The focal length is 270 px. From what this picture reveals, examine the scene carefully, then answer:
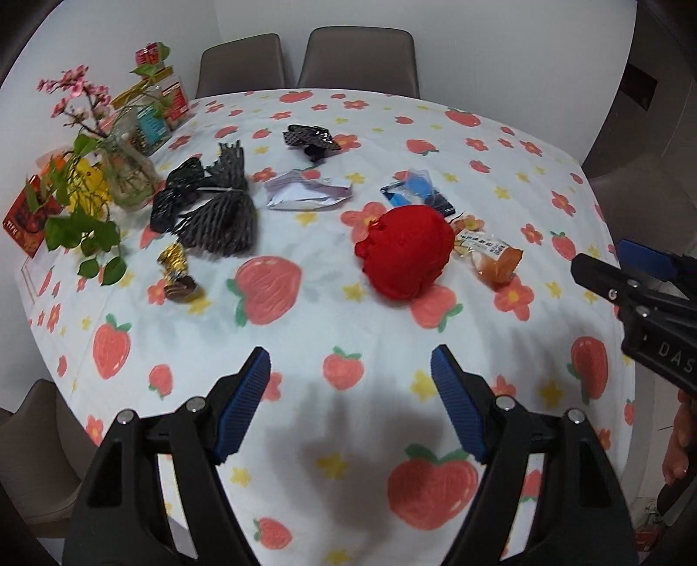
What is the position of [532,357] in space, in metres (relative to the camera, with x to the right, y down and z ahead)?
(0.178, 0.073, 0.210)

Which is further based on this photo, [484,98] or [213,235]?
[484,98]

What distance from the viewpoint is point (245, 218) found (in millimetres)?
268

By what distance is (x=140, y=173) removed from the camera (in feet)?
1.00

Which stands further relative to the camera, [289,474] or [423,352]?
[423,352]

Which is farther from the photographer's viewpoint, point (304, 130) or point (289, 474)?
point (304, 130)

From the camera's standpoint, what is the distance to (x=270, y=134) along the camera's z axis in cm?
40.7

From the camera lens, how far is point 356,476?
0.17 m

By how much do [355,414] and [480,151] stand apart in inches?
17.09

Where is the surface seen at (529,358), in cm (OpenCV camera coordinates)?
(17.5, 7.5, 21.0)

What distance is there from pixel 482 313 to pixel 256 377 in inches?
8.48

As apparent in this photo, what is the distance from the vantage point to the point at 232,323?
0.24 meters

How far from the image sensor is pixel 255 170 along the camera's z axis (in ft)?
1.16

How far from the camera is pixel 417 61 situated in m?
0.72

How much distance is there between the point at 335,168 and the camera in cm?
34.6

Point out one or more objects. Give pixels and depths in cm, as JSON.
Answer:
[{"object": "orange snack wrapper", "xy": [490, 257], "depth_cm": 23.9}, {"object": "strawberry tablecloth", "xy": [305, 331], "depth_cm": 23.3}, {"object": "crumpled red ball", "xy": [405, 253], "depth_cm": 19.2}, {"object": "white crumpled wrapper", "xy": [305, 196], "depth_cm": 30.1}, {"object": "blue packet", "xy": [418, 194], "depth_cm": 31.1}, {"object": "gold foil wrapper", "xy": [177, 274], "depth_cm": 24.9}]

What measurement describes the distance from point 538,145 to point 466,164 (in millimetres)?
258

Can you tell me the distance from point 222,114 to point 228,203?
0.41 metres
